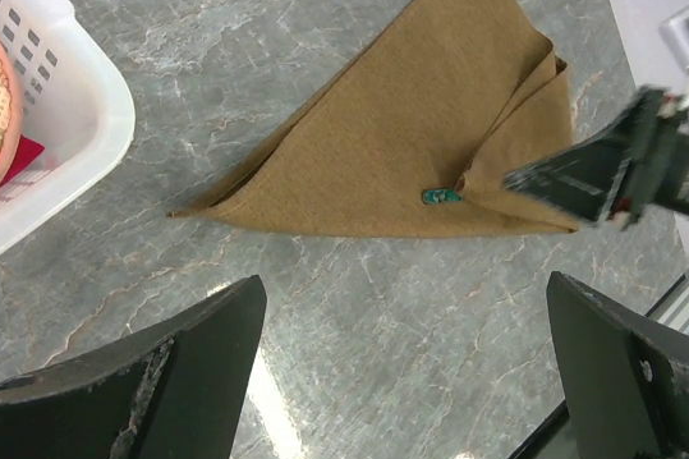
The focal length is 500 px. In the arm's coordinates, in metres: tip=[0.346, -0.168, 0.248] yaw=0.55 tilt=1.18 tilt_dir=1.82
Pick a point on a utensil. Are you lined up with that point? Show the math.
Utensil: pixel (439, 194)
Where the gripper would land if lowered straight down: (200, 309)
Gap right in the image ≈ 0.205 m
Gap up in the image ≈ 0.110 m
Image right, in the arm's axes = (cos(yaw), sin(yaw)) = (cos(0.55), sin(0.55)) = (0.853, 0.523)
Image up, in the arm's axes = (-sin(yaw), cos(yaw)) = (-0.523, 0.853)
Move = gap right × image right + gap up × image up = 0.205 × (0.853, 0.523) + 0.110 × (-0.523, 0.853) = (0.117, 0.201) m
New position = tip + move = (0.346, -0.168) + (0.117, 0.201) = (0.463, 0.033) m
Length of the move = √(0.117² + 0.201²) = 0.233 m
Lined up (within 0.02 m)? 0.233 ≥ 0.02, so no
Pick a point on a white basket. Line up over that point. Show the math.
White basket: pixel (70, 119)
Where the gripper would land if lowered straight down: (200, 309)
Gap right in the image ≈ -0.087 m
Gap up in the image ≈ 0.087 m
Image right, in the arm's axes = (cos(yaw), sin(yaw)) = (cos(0.55), sin(0.55)) = (0.853, 0.523)
Image up, in the arm's axes = (-sin(yaw), cos(yaw)) = (-0.523, 0.853)
Move = gap right × image right + gap up × image up = -0.087 × (0.853, 0.523) + 0.087 × (-0.523, 0.853) = (-0.120, 0.029) m
New position = tip + move = (0.346, -0.168) + (-0.120, 0.029) = (0.226, -0.139) m
Length of the move = √((-0.120)² + 0.029²) = 0.123 m
Lined up before the move (within 0.02 m)? 0.123 ≥ 0.02, so no
